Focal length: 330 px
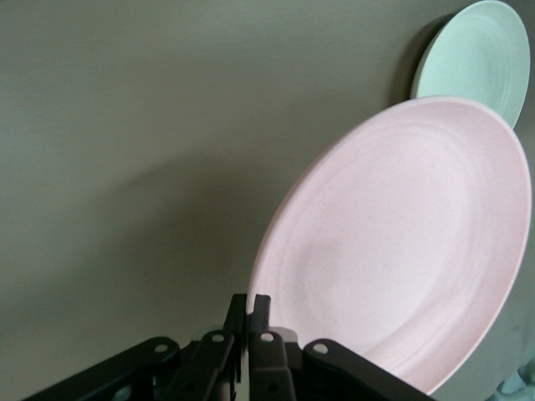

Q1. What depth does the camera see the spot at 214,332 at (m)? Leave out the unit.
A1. 0.12

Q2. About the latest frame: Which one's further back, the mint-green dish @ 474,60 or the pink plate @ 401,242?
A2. mint-green dish

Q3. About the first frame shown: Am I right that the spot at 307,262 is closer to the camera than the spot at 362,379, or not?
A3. No

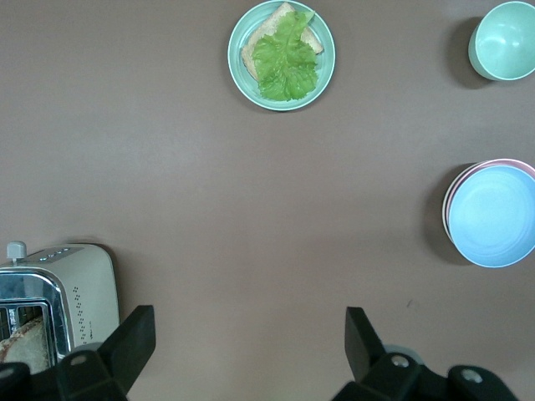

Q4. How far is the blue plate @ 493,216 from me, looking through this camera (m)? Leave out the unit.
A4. 0.65

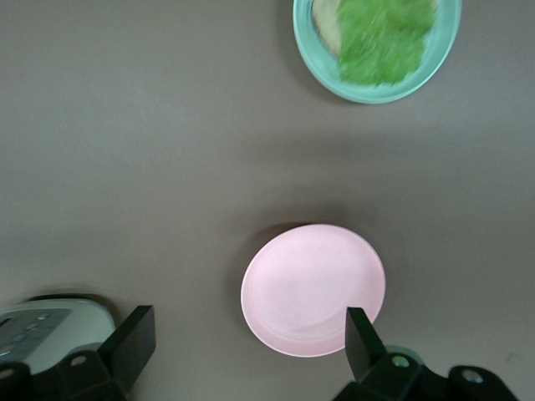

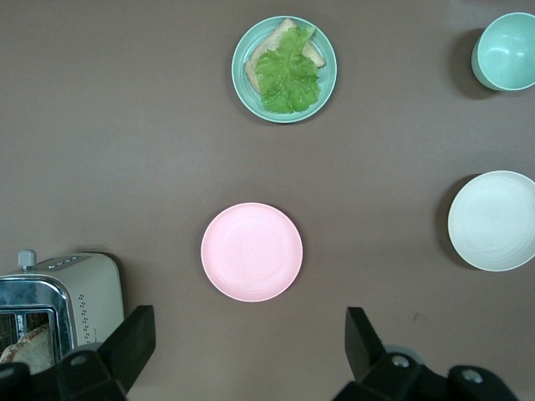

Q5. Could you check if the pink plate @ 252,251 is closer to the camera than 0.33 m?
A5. No

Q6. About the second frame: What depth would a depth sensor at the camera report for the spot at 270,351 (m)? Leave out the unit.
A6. 0.68

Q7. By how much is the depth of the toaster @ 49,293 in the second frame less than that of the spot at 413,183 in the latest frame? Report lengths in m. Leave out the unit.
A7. 0.16

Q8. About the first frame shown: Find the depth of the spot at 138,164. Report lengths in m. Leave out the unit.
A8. 0.27

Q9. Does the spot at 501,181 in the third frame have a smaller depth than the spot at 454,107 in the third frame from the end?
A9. Yes

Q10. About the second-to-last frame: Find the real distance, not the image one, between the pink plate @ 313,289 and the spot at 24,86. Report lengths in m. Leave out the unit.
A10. 0.44

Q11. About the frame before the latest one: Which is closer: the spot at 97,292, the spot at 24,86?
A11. spot at 24,86

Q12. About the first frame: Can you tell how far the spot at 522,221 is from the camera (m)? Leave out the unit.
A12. 0.20

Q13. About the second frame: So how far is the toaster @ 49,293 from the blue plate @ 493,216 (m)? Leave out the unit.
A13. 0.81

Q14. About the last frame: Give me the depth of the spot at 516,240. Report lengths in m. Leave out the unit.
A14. 0.64

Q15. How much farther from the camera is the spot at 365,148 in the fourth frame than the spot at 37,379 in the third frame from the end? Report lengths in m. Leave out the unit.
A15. 0.53

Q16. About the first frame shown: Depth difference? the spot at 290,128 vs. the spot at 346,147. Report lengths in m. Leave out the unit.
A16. 0.17

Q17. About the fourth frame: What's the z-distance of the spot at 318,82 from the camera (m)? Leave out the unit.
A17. 0.62

